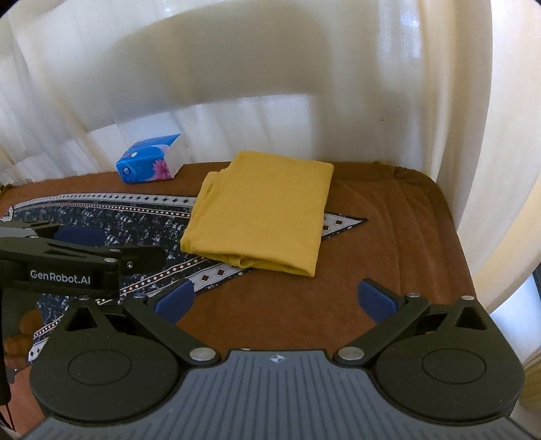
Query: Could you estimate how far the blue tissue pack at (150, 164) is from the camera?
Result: Roughly 41.1 cm from the viewpoint.
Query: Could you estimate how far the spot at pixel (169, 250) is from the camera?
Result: Roughly 31.8 cm from the viewpoint.
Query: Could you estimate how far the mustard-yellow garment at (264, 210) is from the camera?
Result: Roughly 30.5 cm from the viewpoint.
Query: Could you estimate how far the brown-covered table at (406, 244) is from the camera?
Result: Roughly 27.8 cm from the viewpoint.
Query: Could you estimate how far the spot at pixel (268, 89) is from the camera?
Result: Roughly 35.6 cm from the viewpoint.
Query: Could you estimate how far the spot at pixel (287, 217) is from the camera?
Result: Roughly 29.7 cm from the viewpoint.
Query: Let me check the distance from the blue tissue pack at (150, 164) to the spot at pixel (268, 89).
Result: It's about 24.2 cm.
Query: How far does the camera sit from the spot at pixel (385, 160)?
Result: Roughly 40.3 cm from the viewpoint.
